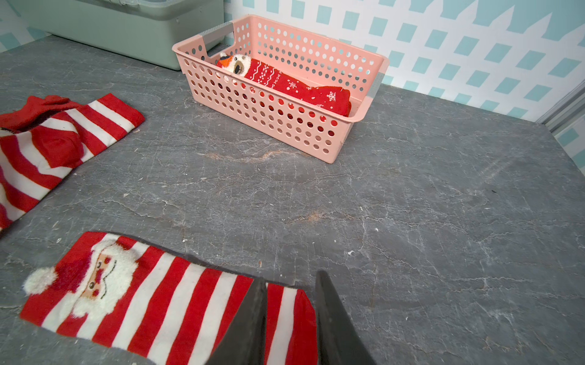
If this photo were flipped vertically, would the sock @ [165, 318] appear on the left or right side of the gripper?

Left

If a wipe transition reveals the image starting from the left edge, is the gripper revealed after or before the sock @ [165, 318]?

After

